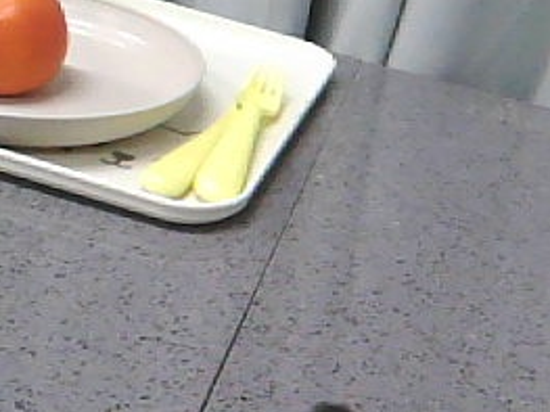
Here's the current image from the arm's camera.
(1) what depth is the point at 387,1 at
Reply in plain English.
Solution: About 0.685 meters.
(2) What depth would a depth sensor at the camera report for the point at 521,42? Reply in plain English.
Solution: It's roughly 0.702 meters from the lens.
(3) distance from camera to the point at 233,316? Reply in plain English.
Solution: Approximately 0.403 meters.
